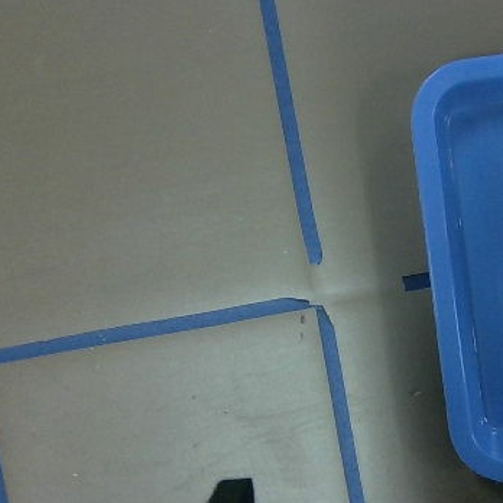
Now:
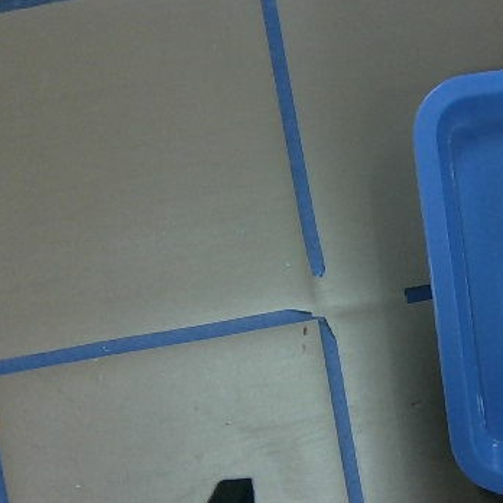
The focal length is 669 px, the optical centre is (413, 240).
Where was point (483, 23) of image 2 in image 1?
[482, 7]
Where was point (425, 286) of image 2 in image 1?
[423, 274]
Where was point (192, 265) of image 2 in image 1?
[189, 253]
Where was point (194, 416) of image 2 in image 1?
[192, 405]
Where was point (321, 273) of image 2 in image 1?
[319, 261]
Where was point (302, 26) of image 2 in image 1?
[299, 11]
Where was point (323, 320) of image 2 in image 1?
[320, 308]
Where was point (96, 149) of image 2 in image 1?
[90, 136]
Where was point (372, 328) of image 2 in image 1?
[370, 316]
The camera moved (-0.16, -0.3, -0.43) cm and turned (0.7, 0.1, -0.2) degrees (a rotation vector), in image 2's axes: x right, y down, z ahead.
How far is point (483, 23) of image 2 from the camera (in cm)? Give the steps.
Same point in image 1: (482, 7)
Lens distortion: small
Corrected for the turn = (482, 7) rotated by (-0.7, -0.1, 0.2) degrees = (481, 16)
Parallax in y = 16 - 23 = -7 px, too small to triangulate
Depth by eye: about 44.8 cm
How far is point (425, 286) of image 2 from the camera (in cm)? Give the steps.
Same point in image 1: (423, 274)
Lens distortion: small
Corrected for the turn = (423, 274) rotated by (-0.7, -0.1, 0.2) degrees = (422, 282)
Parallax in y = 282 - 286 = -4 px, too small to triangulate
Depth by eye: about 45.2 cm
